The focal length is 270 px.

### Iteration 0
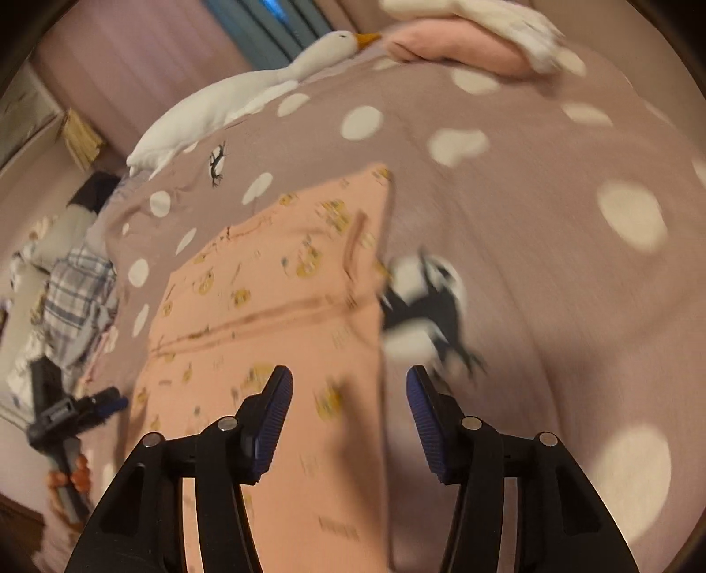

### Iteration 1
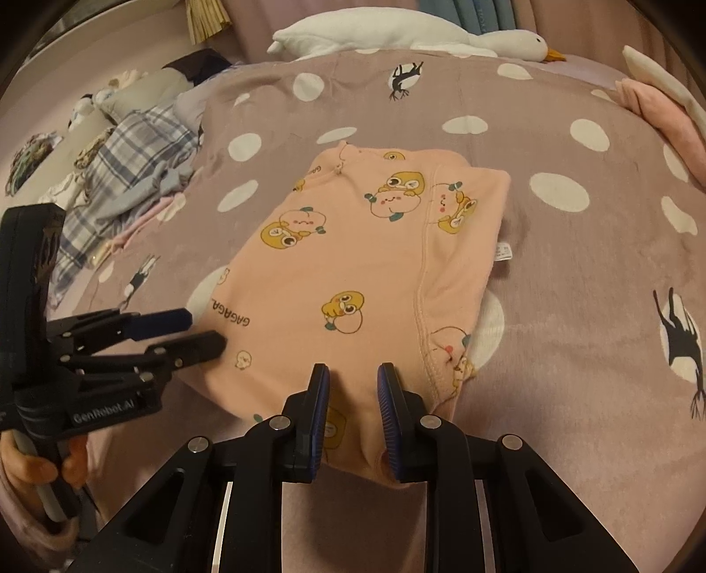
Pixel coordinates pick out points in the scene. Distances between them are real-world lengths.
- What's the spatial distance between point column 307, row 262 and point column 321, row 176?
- 10.1 cm.
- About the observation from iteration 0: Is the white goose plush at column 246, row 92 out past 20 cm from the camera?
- Yes.
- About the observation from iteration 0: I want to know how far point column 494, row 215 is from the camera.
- 16.0 cm.
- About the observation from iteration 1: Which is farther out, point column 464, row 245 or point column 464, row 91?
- Point column 464, row 91.
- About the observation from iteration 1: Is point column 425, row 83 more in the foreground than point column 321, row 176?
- No.
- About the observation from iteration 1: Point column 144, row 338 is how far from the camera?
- 15.4 cm.
